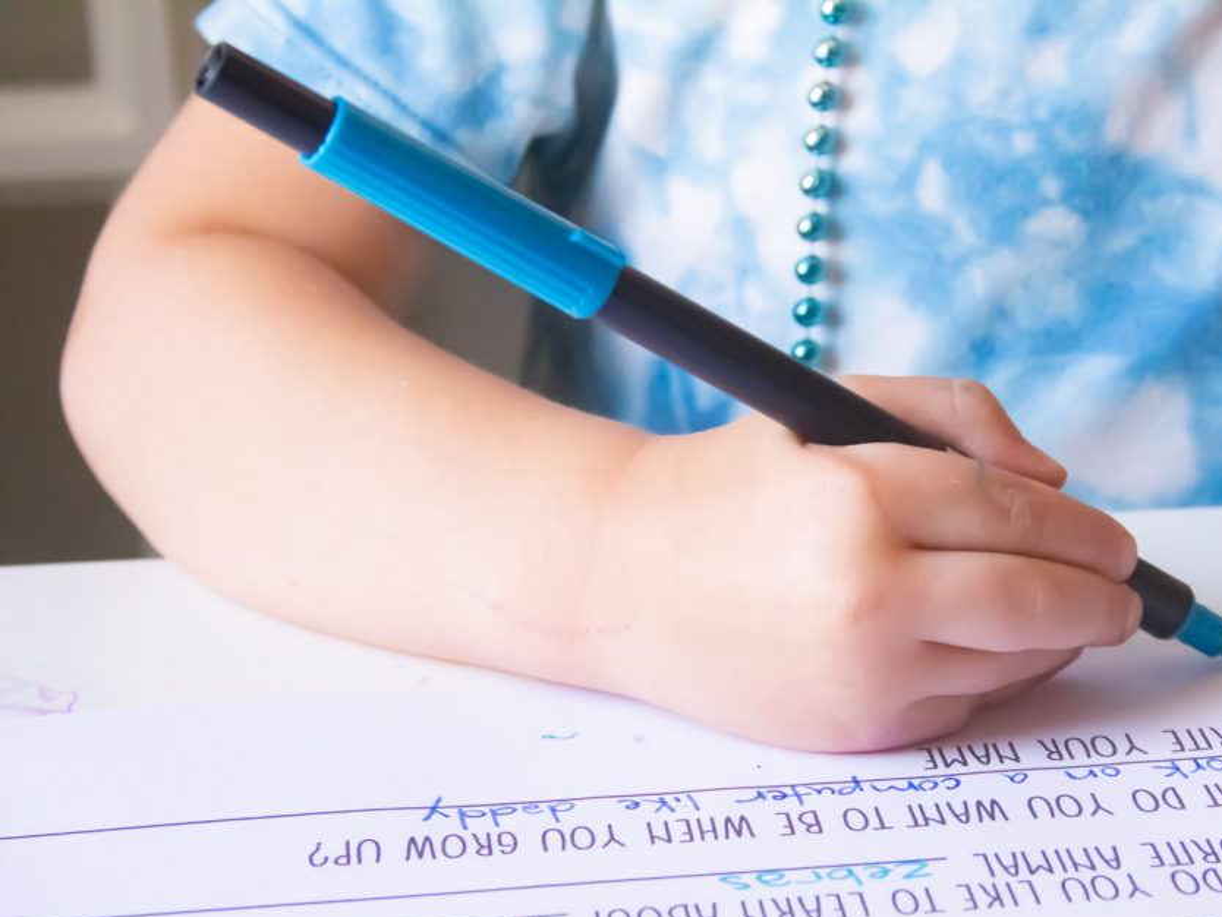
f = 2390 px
The estimated width of the blue marker cap is 1.0 cm.
From the lens, the marker pen is about 31.6 cm away.
In this image, the depth of the blue marker cap is roughly 30.7 cm.
